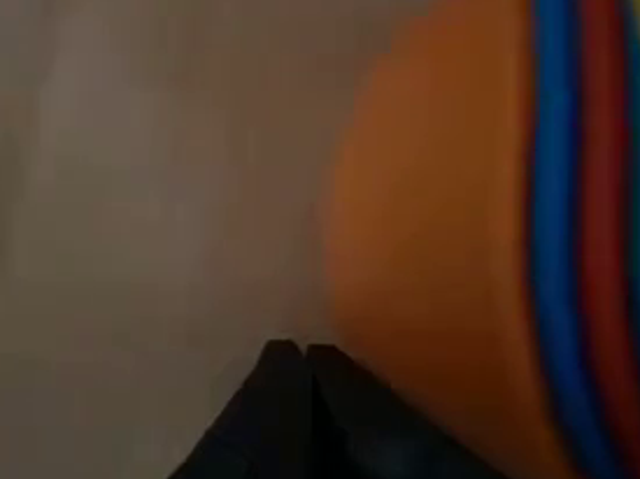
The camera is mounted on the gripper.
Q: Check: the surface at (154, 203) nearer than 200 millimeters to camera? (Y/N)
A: Y
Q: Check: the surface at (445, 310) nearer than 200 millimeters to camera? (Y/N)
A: Y
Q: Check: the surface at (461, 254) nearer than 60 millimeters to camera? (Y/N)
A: N
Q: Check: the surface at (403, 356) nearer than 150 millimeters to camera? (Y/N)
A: Y
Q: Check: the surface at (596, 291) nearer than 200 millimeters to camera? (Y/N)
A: Y
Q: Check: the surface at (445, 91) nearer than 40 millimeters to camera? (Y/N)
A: N
